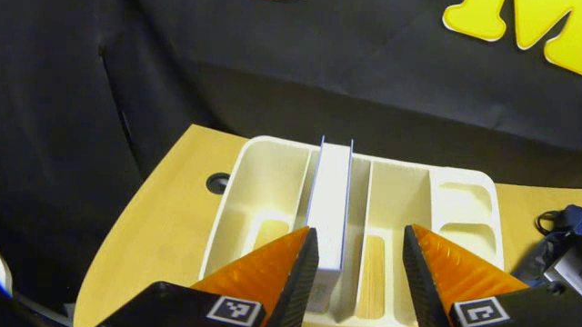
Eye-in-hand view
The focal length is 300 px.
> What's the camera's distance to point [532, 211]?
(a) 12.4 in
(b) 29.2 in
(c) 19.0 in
c
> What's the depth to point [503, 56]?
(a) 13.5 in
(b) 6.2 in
a
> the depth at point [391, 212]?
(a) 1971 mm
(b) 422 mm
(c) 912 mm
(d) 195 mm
b
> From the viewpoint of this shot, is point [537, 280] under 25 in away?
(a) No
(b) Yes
b
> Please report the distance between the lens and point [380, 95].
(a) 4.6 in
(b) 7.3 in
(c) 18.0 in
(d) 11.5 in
c
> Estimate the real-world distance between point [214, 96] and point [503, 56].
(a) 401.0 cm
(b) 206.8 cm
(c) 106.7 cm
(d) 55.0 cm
d
